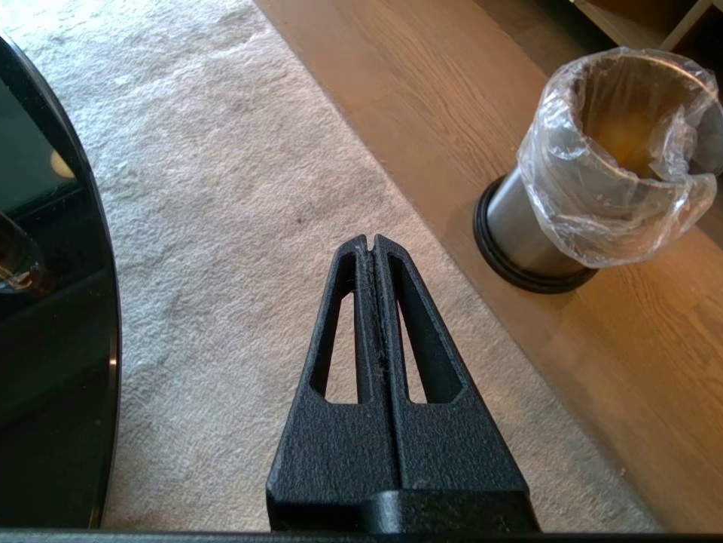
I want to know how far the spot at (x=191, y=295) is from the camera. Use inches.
Around 29.8 in
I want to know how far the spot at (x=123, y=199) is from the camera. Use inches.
Around 31.9 in
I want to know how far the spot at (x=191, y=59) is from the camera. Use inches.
Around 37.0 in
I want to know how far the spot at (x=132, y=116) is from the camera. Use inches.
Around 34.5 in
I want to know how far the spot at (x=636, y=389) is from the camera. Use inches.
Around 30.7 in
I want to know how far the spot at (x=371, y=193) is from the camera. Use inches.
Around 34.0 in
